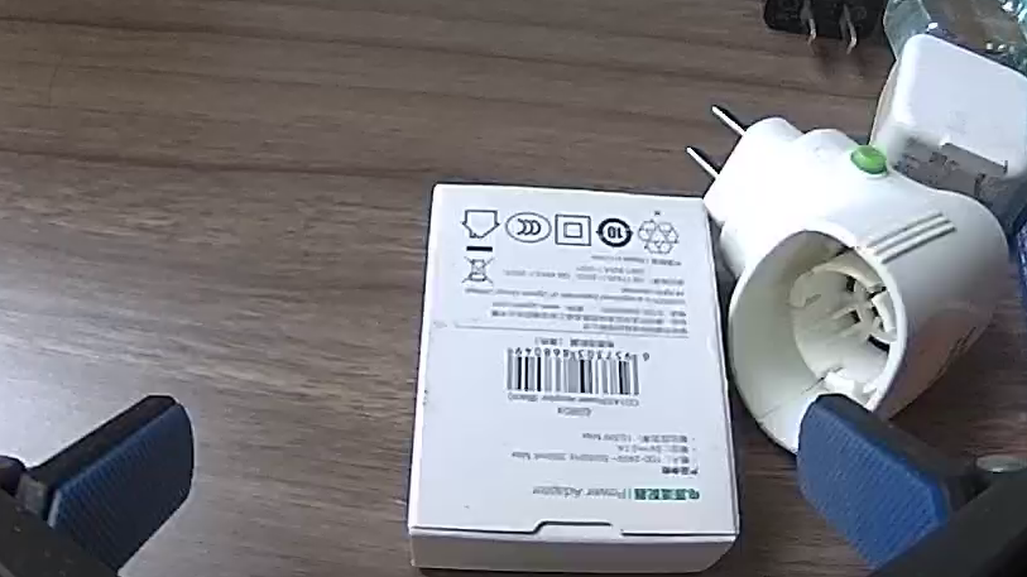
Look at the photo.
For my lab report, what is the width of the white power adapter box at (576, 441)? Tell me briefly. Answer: 58 millimetres wide.
